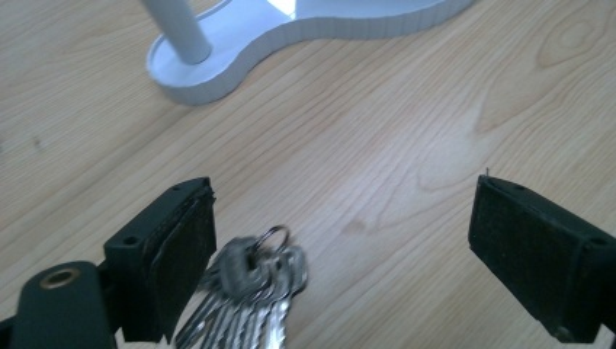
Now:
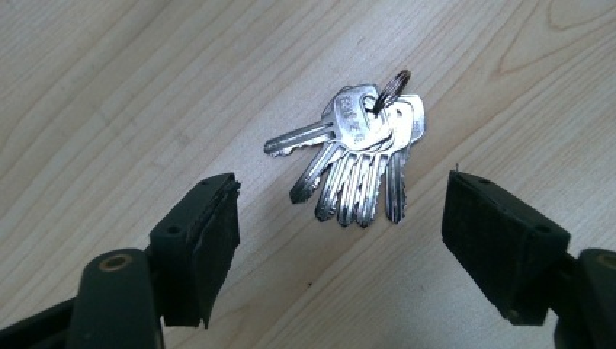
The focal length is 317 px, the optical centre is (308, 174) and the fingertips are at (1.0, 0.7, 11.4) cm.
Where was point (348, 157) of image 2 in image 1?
[230, 305]
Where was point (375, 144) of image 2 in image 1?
[256, 292]
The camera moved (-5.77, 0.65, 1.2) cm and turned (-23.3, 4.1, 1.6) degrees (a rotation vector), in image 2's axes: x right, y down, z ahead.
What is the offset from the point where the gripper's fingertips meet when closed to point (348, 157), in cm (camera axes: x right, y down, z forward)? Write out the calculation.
In image 1: (230, 305)
Lens distortion: small
With the camera's turn undone = (230, 305) rotated by (23.3, -4.1, -1.6) degrees = (214, 173)
Parallax in x = 214 - 348 = -134 px
Pixels from centre = 214 - 308 = -94 px
Depth = (focal length · move right - pixels from centre · move ahead) / parallax = (317 · (-5.77) - (-94) · 1.2) / (-134) = (-1829.09 - (-112.8)) / (-134) = -1716.29 / (-134) = 12.8 cm
Right of the camera = (x - centre x) · depth / focal length = (348 - 308) · 12.8 / 317 = 1.6 cm
Down from the camera = (y - centre y) · depth / focal length = (157 - 174) · 12.8 / 317 = -0.7 cm
Offset = (right, down, depth) - fingertips = (1.6, -0.7, 12.8) - (1.0, 0.7, 11.4) = (0.6, -1.4, 1.4) cm
Is that point where the fingertips would close? no
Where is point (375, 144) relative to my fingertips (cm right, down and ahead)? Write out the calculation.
In image 1: (256, 292)
Lens distortion: small
With the camera's turn undone = (256, 292) rotated by (23.3, -4.1, -1.6) degrees = (238, 160)
Parallax in x = 238 - 375 = -137 px
Pixels from centre = 238 - 308 = -70 px
Depth = (focal length · move right - pixels from centre · move ahead) / parallax = (317 · (-5.77) - (-70) · 1.2) / (-137) = (-1829.09 - (-84)) / (-137) = -1745.09 / (-137) = 12.7 cm
Right of the camera = (x - centre x) · depth / focal length = (375 - 308) · 12.7 / 317 = 2.7 cm
Down from the camera = (y - centre y) · depth / focal length = (144 - 174) · 12.7 / 317 = -1.2 cm
Offset = (right, down, depth) - fingertips = (2.7, -1.2, 12.7) - (1.0, 0.7, 11.4) = (1.7, -1.9, 1.3) cm
Is that point where the fingertips would close? no
